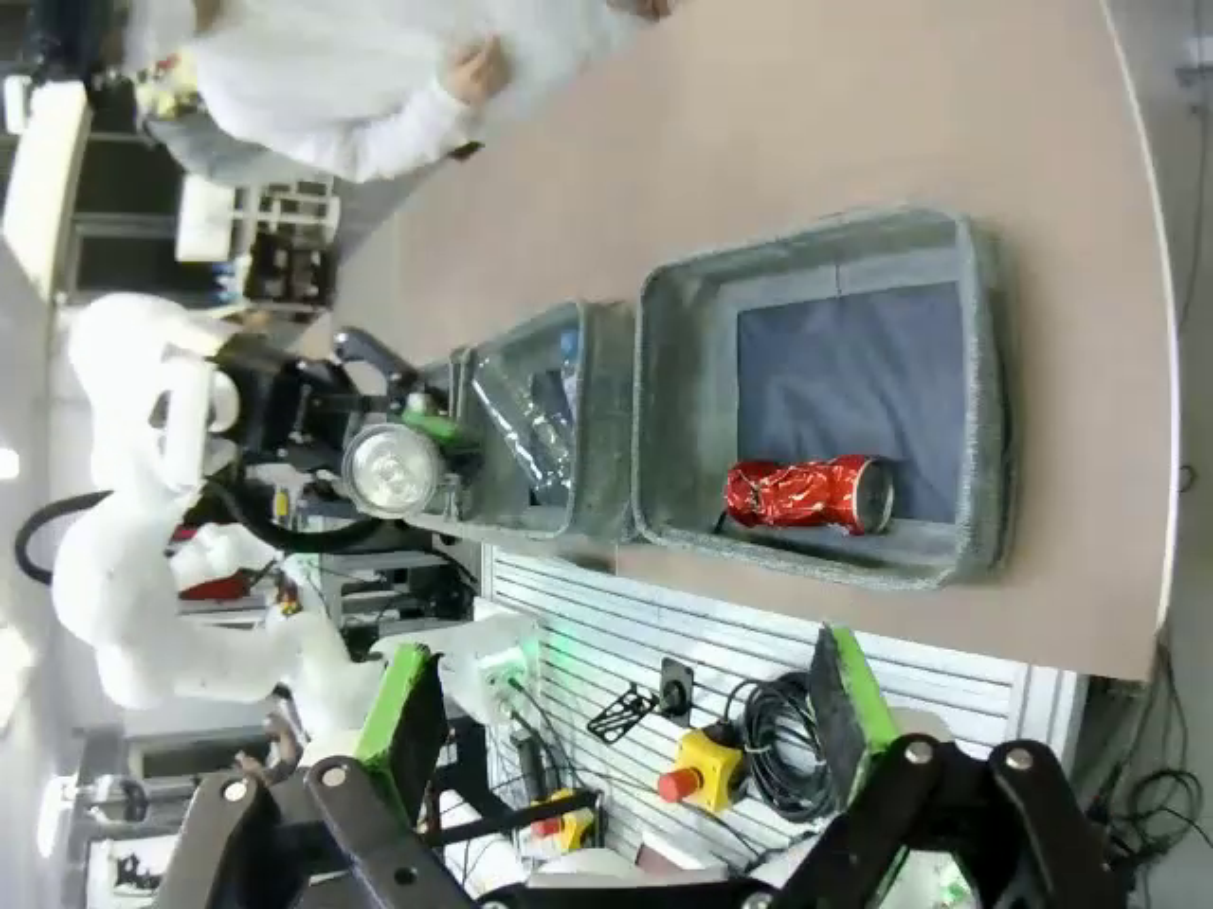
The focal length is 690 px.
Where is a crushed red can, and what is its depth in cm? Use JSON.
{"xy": [844, 491], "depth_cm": 43.4}
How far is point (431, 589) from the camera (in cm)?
262.4
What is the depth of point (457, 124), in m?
0.91
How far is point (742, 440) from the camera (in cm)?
56.4
